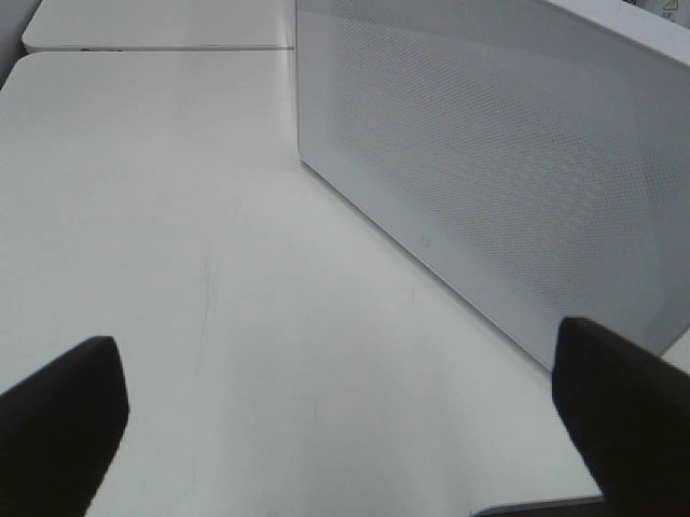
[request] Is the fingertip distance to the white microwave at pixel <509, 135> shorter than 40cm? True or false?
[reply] true
